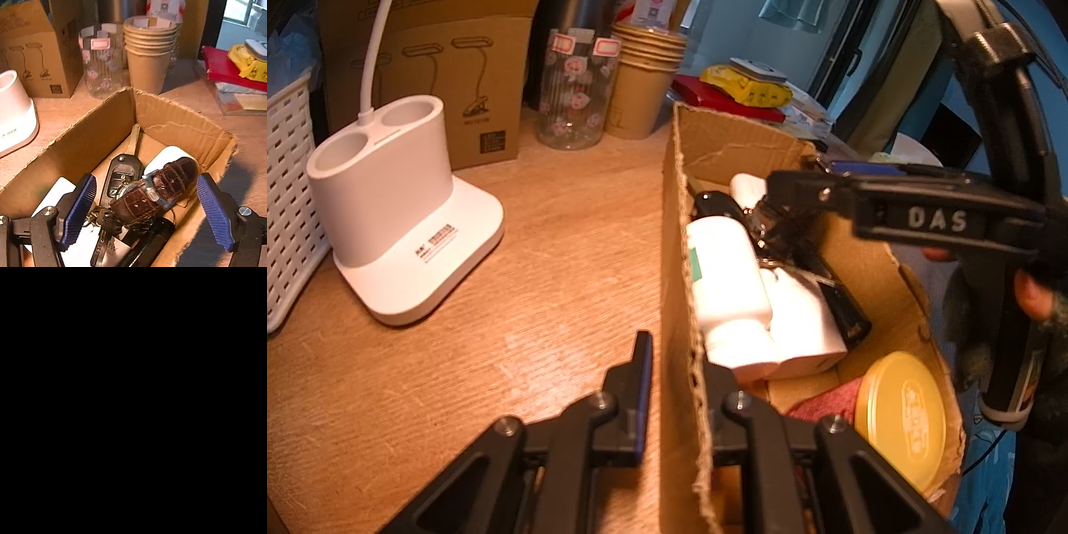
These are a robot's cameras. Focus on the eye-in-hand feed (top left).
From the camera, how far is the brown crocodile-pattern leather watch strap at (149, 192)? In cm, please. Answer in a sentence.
The estimated depth of the brown crocodile-pattern leather watch strap at (149, 192) from the camera is 11.6 centimetres.
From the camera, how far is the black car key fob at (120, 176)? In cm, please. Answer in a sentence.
The estimated depth of the black car key fob at (120, 176) from the camera is 17.6 centimetres.
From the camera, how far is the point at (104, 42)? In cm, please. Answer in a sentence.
The estimated depth of the point at (104, 42) from the camera is 19.8 centimetres.
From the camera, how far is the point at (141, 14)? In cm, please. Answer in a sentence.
The estimated depth of the point at (141, 14) from the camera is 24.7 centimetres.
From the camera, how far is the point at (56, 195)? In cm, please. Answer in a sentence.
The estimated depth of the point at (56, 195) from the camera is 13.9 centimetres.
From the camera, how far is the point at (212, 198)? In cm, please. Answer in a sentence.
The estimated depth of the point at (212, 198) from the camera is 8.8 centimetres.
